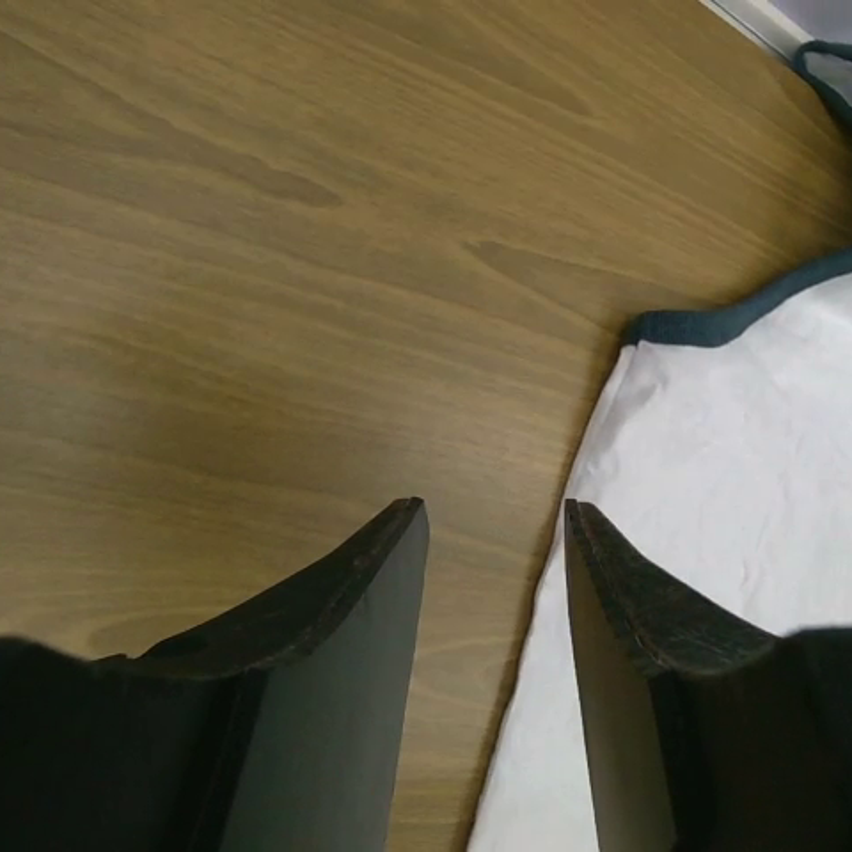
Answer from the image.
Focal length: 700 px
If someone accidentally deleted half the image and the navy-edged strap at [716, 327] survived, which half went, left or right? Left.
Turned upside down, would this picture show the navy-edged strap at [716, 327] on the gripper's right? No.
